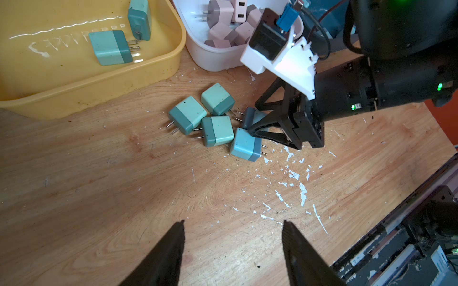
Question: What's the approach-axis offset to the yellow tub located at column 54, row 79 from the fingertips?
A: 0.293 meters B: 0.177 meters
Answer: B

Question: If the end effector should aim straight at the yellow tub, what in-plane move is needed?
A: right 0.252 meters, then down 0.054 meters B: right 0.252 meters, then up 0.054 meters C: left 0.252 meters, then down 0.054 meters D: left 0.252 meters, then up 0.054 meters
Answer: D

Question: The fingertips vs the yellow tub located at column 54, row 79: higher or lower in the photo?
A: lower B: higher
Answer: A

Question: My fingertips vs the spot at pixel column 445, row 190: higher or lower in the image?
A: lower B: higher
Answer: A

